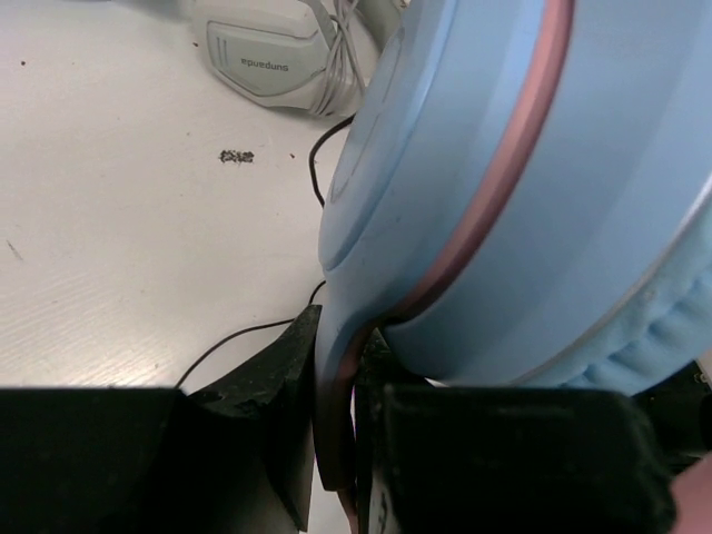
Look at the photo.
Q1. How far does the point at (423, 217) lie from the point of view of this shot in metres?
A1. 0.078 metres

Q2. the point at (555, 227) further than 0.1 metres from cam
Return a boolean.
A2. False

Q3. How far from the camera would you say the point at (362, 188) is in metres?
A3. 0.098 metres

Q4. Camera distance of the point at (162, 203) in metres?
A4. 0.340 metres

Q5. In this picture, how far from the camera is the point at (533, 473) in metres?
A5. 0.030 metres

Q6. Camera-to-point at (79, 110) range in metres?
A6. 0.333 metres

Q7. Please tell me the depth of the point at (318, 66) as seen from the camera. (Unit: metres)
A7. 0.340 metres

